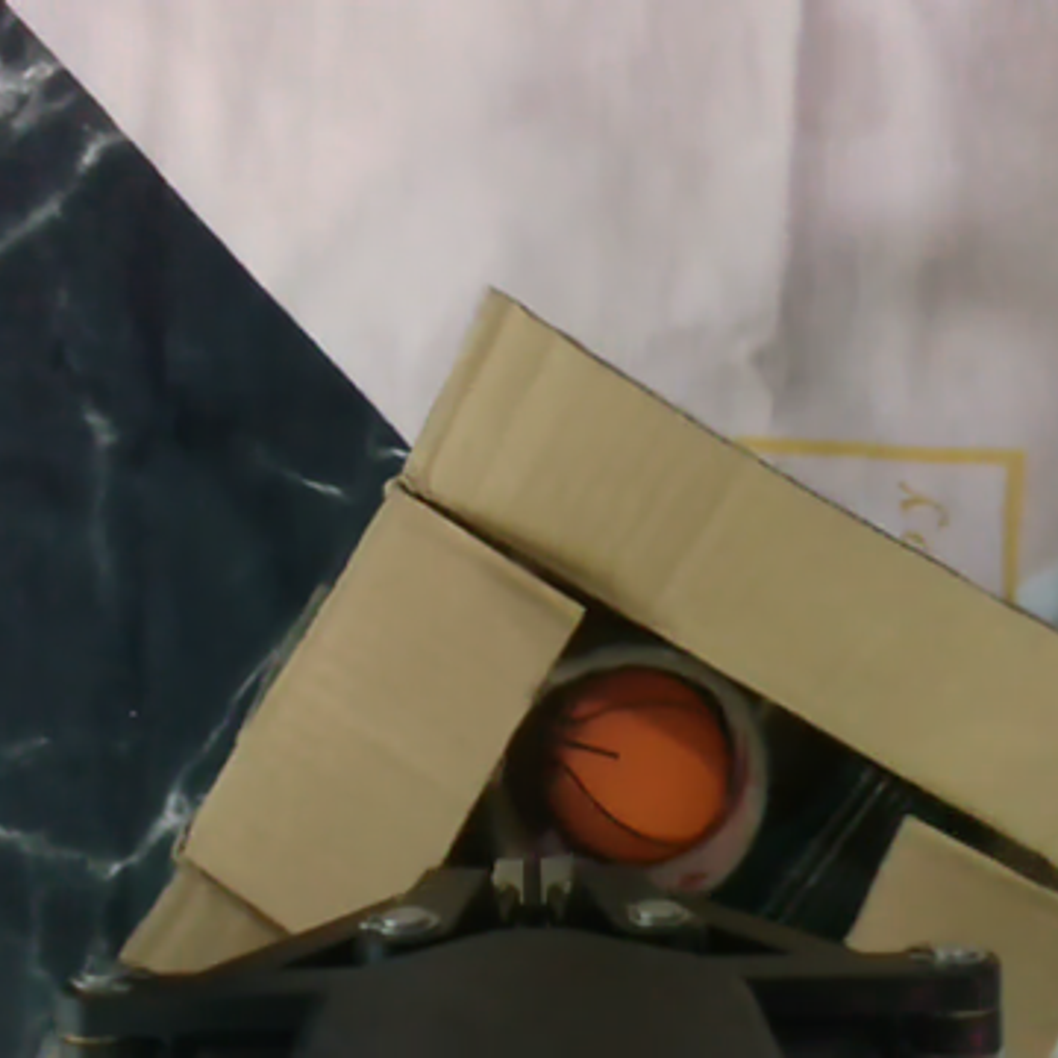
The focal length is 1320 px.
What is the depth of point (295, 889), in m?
0.318
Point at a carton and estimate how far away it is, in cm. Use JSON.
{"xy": [577, 504], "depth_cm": 31.1}
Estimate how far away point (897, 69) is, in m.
0.457
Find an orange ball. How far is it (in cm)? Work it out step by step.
Location: (642, 745)
Opposite edges: (553, 767), (730, 767)
Apparent span = 730 - 553 = 177 px
True span: about 5.5 cm
Distance from the camera = focal length * true span / apparent span = 1320 * 5.5 / 177 = 41.0 cm
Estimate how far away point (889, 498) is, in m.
0.457
